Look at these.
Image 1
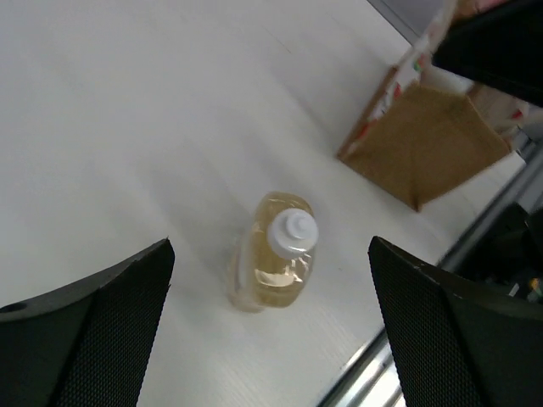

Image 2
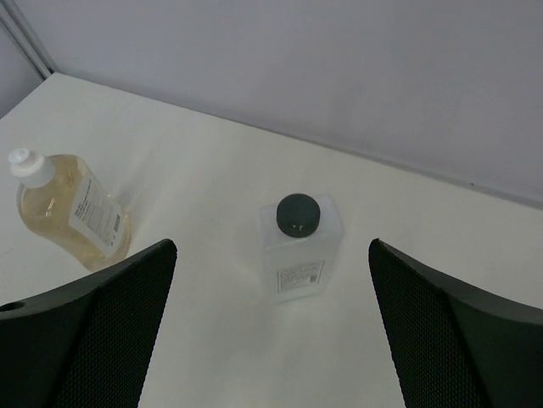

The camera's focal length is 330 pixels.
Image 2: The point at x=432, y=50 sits 0.357 metres from the camera.
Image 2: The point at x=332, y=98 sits 0.462 metres from the camera.
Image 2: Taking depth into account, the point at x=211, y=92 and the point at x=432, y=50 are 0.332 metres apart.
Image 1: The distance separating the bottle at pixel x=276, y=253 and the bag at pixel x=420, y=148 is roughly 0.251 metres.
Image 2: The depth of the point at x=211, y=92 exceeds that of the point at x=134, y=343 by 0.435 metres.
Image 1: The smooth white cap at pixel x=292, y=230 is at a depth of 0.205 metres.
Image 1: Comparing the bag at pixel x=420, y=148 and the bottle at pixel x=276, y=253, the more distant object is the bag.
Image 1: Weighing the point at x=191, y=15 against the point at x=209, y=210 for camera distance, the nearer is the point at x=209, y=210.
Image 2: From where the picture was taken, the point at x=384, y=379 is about 0.360 metres away.
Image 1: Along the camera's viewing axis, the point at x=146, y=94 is 0.420 metres out.
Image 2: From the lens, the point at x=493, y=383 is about 0.066 metres away.
